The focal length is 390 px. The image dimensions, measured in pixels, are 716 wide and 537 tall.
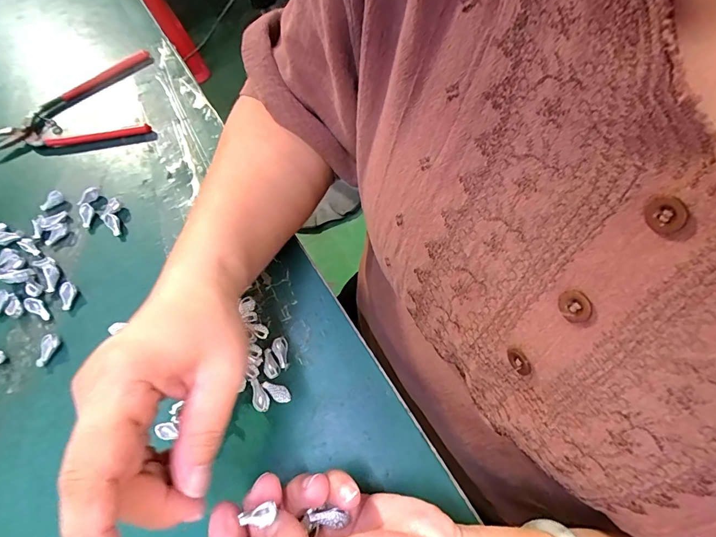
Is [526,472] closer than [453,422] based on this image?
Yes

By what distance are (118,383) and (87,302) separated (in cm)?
18.9

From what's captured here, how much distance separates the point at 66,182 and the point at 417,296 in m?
0.335

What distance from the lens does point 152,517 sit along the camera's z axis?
167 mm

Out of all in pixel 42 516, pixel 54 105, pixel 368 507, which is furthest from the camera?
pixel 54 105

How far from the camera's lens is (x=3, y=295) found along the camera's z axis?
302mm

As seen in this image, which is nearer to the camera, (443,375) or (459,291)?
(459,291)

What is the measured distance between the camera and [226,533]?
0.185 metres

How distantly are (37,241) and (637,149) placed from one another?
1.341 feet

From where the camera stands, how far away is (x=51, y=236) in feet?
1.056

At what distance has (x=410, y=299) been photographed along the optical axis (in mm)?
234

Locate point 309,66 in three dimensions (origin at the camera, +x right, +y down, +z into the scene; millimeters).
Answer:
(-32, -137, 259)

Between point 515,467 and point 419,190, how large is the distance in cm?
19.6

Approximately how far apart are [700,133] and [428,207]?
0.343 ft

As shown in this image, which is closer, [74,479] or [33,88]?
[74,479]

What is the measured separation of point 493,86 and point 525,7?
0.093 feet

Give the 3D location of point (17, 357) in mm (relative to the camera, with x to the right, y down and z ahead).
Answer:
(-251, 66, 287)

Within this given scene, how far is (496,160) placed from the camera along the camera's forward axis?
0.168 meters

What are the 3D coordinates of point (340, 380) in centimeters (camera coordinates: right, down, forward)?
(-1.2, 7.6, 26.5)

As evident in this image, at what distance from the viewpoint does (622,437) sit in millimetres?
150

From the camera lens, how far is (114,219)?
1.057 ft

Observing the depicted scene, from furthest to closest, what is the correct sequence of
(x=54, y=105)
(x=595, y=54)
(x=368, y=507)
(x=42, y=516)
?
(x=54, y=105) > (x=42, y=516) > (x=368, y=507) > (x=595, y=54)

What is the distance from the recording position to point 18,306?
297 millimetres
